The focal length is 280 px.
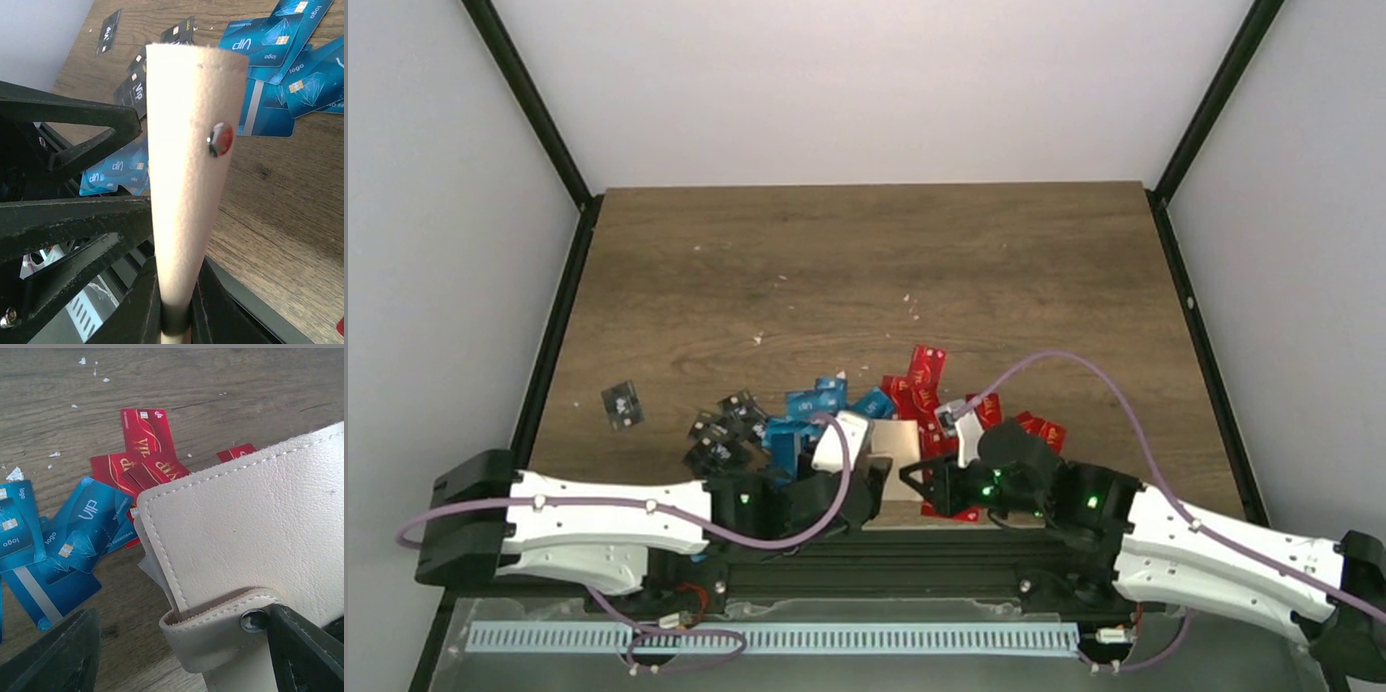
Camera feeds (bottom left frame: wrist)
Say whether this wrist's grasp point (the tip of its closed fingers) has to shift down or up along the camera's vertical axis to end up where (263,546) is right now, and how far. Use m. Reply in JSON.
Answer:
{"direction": "up", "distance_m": 0.027}

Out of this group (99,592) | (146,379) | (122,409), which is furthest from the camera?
(146,379)

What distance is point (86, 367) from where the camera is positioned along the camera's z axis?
36.4 centimetres

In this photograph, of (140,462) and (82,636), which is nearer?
(82,636)

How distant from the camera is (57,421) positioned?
12.22 inches

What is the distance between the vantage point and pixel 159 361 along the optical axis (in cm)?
39.8

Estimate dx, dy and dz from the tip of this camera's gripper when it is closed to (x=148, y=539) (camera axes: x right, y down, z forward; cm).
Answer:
(-1.3, -2.9, 0.4)

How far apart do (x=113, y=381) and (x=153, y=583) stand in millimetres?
266

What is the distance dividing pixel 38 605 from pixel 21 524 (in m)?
0.07

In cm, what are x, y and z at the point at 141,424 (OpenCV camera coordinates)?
(-3.5, -11.1, 32.9)

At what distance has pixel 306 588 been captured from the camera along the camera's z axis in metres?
0.09

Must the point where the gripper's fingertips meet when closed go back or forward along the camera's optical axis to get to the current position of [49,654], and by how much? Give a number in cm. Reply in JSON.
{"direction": "back", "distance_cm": 3.2}

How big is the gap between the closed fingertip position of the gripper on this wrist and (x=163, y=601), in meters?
0.14

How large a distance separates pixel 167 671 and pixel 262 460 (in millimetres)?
184

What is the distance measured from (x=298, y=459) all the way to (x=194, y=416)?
29.3 cm

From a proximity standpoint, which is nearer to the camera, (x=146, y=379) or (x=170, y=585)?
(x=170, y=585)

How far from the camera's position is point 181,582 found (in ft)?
0.31

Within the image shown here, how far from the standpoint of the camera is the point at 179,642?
9.3 centimetres

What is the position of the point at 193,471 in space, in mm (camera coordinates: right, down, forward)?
(23, -53, 306)

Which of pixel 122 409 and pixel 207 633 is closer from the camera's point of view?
pixel 207 633

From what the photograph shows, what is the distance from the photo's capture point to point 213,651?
93mm

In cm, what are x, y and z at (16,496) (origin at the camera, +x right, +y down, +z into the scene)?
(-14.0, -2.2, 25.7)

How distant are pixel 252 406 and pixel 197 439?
0.367 ft

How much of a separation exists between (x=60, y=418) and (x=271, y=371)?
1.081ft

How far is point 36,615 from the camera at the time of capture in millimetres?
212

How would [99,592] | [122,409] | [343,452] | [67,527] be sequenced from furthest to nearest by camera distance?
[122,409], [67,527], [99,592], [343,452]

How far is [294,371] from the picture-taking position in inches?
17.58
